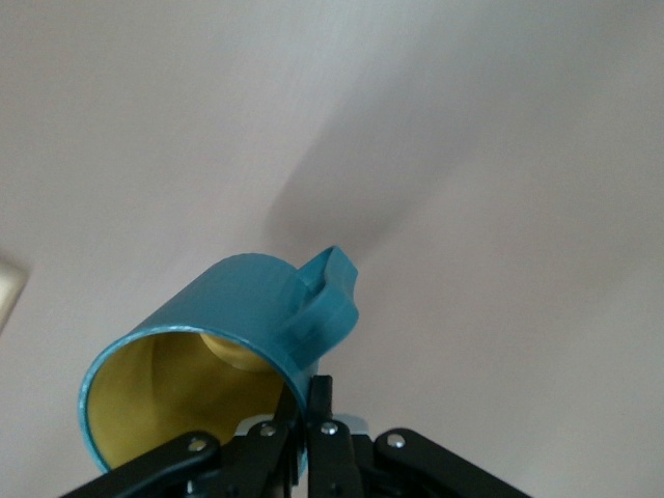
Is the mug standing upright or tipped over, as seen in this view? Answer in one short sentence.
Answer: The mug appears tipped over, with its open end facing toward the gripper.
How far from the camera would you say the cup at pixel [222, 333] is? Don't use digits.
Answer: Five inches
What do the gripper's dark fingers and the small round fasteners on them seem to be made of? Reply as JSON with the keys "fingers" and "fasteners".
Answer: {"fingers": "plastic", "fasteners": "metal"}
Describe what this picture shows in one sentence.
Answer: A black gripper is by the rim of a blue mug with a yellow inside, set against a plain pale surface.
